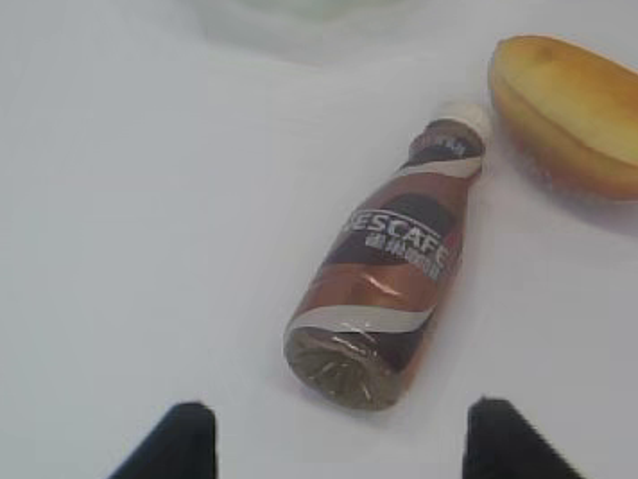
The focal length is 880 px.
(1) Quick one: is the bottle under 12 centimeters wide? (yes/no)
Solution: yes
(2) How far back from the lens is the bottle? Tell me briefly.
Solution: 36.7 centimeters.
